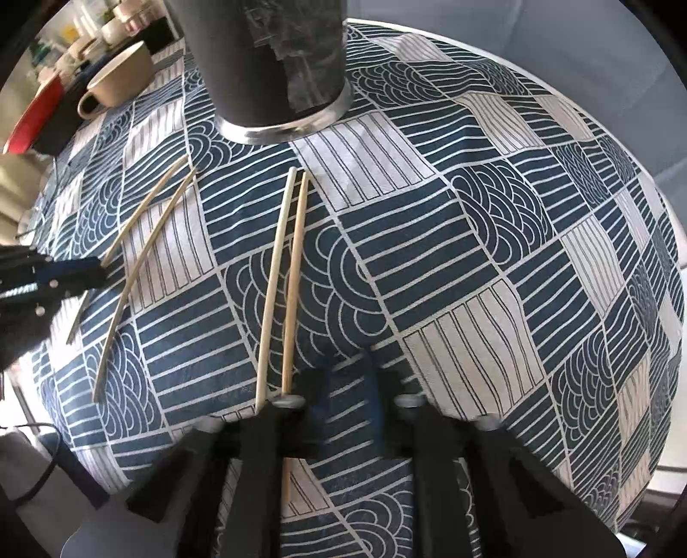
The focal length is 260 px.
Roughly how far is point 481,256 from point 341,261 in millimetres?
83

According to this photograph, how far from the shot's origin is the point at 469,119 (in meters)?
0.17

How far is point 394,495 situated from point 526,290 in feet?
0.47

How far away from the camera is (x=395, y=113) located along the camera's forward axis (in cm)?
17.0

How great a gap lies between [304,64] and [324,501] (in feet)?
0.81

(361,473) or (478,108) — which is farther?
(478,108)

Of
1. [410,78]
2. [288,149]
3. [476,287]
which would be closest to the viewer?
[476,287]

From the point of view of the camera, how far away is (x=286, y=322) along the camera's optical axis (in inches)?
5.19

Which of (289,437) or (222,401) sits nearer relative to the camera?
(289,437)

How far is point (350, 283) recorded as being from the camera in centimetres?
13.8

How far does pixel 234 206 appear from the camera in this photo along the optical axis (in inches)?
5.94

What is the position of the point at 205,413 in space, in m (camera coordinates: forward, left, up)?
(0.121, 0.076, -0.072)

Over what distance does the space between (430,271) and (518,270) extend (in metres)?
0.06

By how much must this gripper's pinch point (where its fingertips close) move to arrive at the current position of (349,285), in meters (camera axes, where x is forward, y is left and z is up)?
(0.009, -0.002, 0.037)

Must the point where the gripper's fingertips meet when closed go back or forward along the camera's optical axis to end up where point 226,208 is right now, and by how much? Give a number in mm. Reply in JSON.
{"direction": "forward", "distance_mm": 21}

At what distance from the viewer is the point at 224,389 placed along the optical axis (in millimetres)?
125

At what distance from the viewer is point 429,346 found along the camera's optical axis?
0.13 m

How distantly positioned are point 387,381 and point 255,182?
13.9 centimetres

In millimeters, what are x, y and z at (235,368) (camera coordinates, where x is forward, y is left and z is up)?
(128, 57, -44)

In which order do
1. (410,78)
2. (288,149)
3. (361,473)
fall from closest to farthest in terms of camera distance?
(361,473), (288,149), (410,78)

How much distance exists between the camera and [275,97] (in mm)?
131

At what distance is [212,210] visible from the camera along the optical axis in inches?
5.94

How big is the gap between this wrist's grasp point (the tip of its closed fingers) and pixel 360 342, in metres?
0.01

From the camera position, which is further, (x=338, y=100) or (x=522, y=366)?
(x=338, y=100)

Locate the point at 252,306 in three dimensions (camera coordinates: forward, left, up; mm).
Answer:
(136, 48, -11)

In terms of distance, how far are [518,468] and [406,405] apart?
0.05 metres

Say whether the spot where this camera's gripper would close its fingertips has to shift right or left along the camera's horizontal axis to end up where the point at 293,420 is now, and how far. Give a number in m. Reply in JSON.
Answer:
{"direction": "left", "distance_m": 0.018}
